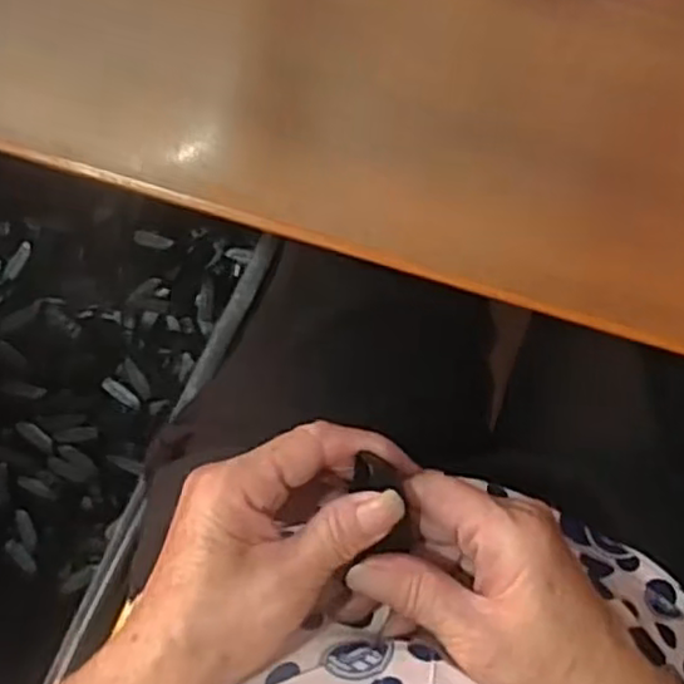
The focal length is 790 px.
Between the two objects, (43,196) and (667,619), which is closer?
(667,619)

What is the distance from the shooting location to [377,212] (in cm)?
33.0

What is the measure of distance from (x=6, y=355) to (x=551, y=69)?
72.2 centimetres

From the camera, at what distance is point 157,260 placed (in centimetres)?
89.8

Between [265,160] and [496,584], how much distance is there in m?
0.188

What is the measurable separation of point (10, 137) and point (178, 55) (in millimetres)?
77

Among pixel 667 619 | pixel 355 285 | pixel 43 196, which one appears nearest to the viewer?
pixel 667 619

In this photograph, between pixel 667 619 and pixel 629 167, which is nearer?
pixel 629 167

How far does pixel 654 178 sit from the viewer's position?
1.032ft

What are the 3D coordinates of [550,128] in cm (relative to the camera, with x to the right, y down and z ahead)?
(8.7, -8.9, 32.0)

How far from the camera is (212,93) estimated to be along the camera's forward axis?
12.81 inches

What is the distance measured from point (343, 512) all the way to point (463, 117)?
0.549 ft

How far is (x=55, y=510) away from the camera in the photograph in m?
0.947

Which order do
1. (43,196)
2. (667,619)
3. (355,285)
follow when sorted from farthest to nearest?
(43,196) > (355,285) > (667,619)

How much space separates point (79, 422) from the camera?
911mm

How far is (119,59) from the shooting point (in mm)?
332

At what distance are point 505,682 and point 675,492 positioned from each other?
22.0 cm

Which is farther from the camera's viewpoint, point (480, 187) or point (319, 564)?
point (480, 187)

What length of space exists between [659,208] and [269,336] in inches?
9.76

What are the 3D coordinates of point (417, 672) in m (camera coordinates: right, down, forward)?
(0.028, 0.122, 0.297)

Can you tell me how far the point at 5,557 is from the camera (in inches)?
37.46

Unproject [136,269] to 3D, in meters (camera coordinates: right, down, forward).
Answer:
(-0.232, -0.084, 0.899)

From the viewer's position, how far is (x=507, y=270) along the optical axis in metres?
0.329
